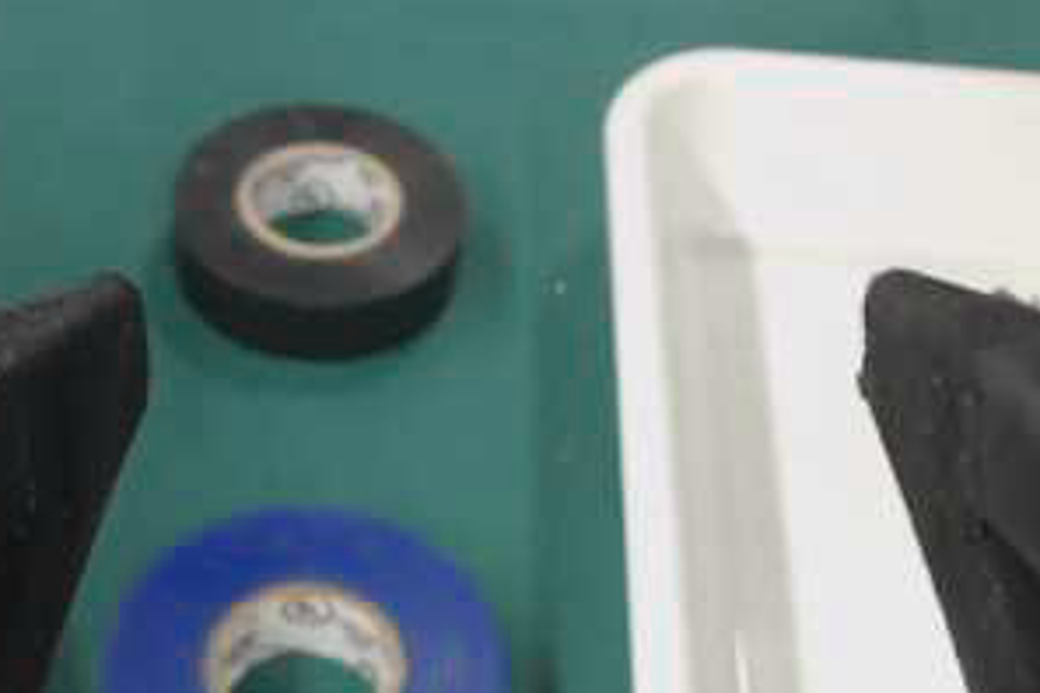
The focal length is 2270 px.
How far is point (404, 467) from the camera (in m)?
0.476
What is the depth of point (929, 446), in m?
0.143
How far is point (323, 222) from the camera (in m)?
0.522
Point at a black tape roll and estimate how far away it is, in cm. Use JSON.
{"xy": [292, 295], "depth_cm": 48.1}
